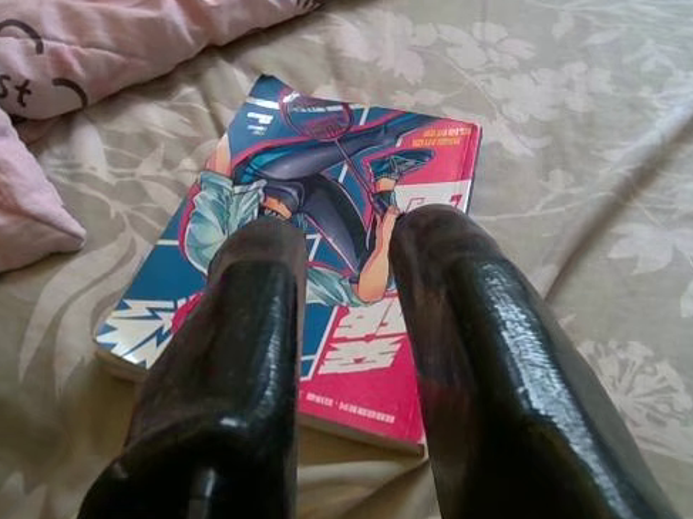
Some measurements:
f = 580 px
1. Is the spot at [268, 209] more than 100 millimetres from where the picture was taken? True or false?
True.
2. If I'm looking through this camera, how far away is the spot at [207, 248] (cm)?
28.4 centimetres.
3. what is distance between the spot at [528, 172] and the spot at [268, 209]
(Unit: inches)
6.1 inches.
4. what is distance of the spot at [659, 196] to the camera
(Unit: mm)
334 millimetres.
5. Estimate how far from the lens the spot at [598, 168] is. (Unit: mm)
346 millimetres.
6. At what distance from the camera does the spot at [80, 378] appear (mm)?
254 millimetres.
